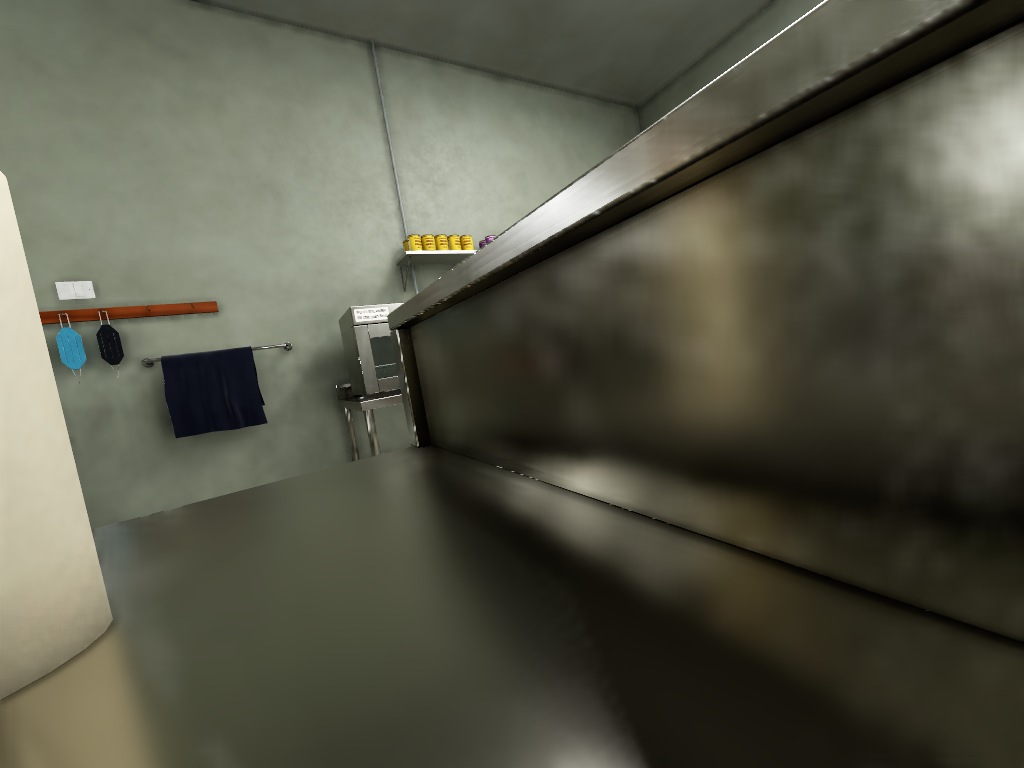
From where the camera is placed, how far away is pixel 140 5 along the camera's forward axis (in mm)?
1821

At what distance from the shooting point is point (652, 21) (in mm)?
2513

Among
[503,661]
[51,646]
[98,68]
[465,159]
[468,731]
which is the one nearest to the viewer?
[468,731]

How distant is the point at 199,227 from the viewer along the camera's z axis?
1.914 m

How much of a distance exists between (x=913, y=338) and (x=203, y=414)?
229.4cm

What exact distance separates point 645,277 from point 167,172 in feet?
8.357

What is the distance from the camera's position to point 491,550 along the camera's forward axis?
18.8cm

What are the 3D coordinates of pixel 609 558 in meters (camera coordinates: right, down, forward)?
(0.040, 0.072, 0.164)

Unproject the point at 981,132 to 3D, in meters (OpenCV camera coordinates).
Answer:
(0.103, -0.055, 0.087)

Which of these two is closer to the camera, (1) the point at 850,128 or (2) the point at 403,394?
(1) the point at 850,128

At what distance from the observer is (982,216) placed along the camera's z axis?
89mm

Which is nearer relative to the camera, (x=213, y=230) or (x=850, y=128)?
(x=850, y=128)

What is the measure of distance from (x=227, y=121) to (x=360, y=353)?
4.565 ft

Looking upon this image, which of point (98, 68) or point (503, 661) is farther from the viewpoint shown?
point (98, 68)

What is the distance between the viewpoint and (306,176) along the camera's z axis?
2.151m

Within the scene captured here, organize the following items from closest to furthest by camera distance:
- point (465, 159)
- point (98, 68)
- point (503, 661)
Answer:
point (503, 661) < point (98, 68) < point (465, 159)

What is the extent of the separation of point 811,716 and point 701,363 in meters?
0.105

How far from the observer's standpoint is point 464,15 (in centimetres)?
224.5

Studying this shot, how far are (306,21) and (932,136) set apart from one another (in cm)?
300.5

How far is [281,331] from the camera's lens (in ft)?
6.816

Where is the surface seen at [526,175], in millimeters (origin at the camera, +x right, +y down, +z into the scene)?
(104, -1498, 2868)

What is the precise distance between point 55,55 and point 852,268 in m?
2.891

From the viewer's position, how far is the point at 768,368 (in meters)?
0.134
